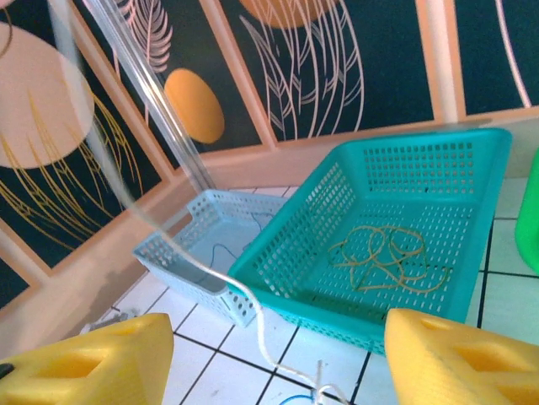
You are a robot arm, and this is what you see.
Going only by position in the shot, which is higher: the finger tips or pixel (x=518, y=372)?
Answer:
the finger tips
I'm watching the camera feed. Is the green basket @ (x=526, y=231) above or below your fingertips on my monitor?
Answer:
above
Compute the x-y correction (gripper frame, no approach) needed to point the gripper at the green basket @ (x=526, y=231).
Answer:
0.234 m to the right; 0.084 m down
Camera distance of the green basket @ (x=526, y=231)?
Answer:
approx. 0.303 m
